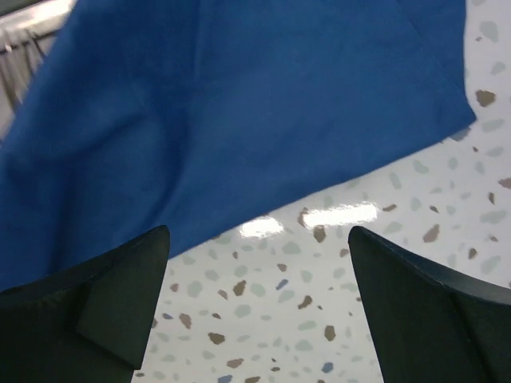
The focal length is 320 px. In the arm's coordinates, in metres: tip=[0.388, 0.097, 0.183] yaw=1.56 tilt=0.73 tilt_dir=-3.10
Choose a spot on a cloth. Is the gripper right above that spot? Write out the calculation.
Cloth: at (192, 116)
Where the gripper would land: (268, 189)
Gap right in the image: about -0.073 m
Gap up in the image: about 0.071 m
Image right, in the arm's axes = (cos(yaw), sin(yaw)) = (cos(1.56), sin(1.56)) = (0.011, 1.000)
Image up, in the arm's axes = (-sin(yaw), cos(yaw)) = (-1.000, 0.011)
Move = gap right * image right + gap up * image up = -0.073 * (0.011, 1.000) + 0.071 * (-1.000, 0.011) = (-0.072, -0.072) m
New position = tip + move = (0.388, 0.097) + (-0.072, -0.072) = (0.316, 0.025) m
Distance to move = sqrt((-0.072)^2 + (-0.072)^2) = 0.102 m
Lined up (within 0.02 m)? 0.102 >= 0.02, so no
